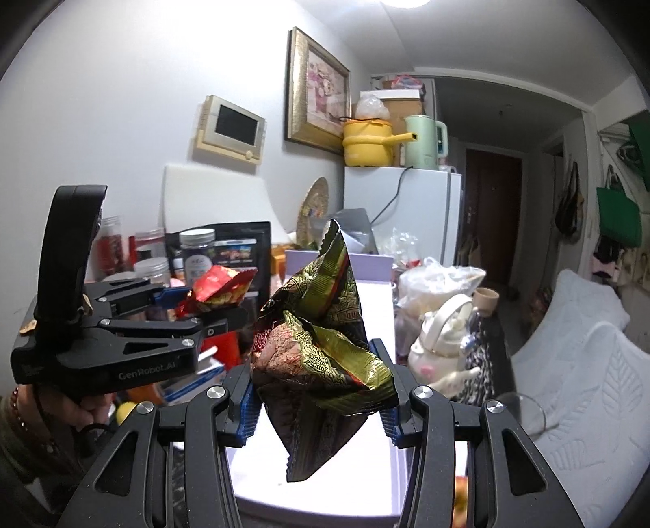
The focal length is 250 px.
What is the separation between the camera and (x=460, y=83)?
1.224 metres

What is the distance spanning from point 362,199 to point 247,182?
0.536m

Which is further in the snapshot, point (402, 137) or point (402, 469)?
point (402, 137)

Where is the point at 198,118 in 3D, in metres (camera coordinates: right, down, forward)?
(-0.300, -0.395, 0.478)

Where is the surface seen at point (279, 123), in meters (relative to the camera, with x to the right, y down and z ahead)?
(-0.137, -0.522, 0.729)

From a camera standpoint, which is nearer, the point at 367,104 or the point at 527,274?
the point at 367,104

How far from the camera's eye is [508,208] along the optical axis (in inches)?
107.57

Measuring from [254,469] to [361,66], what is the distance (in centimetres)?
185.2

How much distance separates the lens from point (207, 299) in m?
0.150

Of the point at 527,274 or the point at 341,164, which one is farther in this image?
the point at 527,274

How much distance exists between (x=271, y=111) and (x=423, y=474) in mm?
895

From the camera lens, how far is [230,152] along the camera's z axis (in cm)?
57.4

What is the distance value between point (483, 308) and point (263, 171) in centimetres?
80.8

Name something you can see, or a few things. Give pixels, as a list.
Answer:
- green packet (321, 353)

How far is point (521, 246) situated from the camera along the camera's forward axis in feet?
8.815

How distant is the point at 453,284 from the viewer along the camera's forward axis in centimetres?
42.7

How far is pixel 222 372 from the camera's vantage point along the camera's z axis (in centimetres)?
35.7

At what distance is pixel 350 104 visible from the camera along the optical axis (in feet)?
3.464
